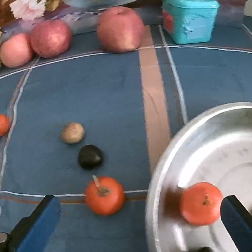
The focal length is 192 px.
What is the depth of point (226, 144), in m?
0.195
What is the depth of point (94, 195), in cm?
15.4
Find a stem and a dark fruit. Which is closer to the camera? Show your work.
Stem: pixel (104, 195), depth ≈ 15.4 cm
Dark fruit: pixel (91, 156), depth ≈ 18.5 cm
Comparison: 15.4 < 18.5
Closer: stem
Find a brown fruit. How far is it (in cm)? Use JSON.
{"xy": [72, 133], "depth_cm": 19.7}
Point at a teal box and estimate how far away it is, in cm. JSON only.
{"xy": [188, 17], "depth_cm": 23.4}
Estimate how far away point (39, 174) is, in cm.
19.2
